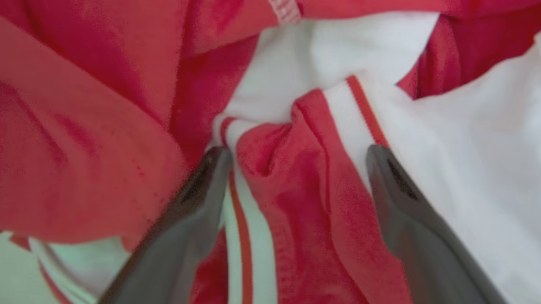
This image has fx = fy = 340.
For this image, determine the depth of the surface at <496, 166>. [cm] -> 9.5 cm
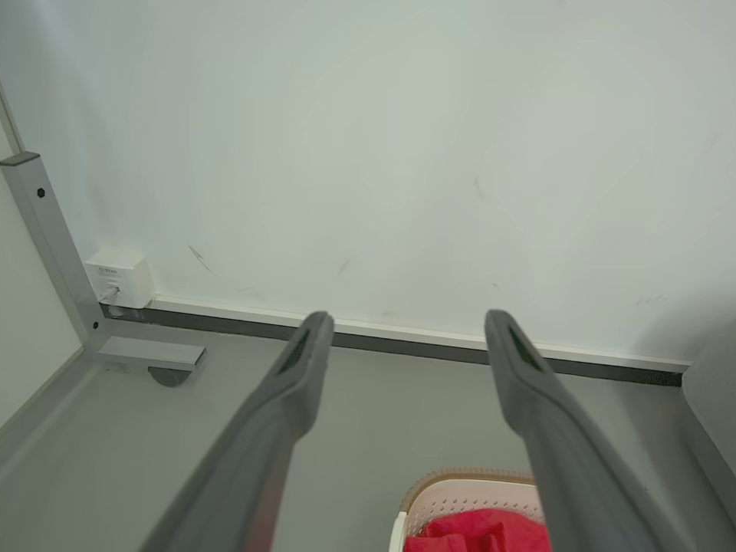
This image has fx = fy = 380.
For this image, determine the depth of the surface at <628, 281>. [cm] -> 63.6 cm
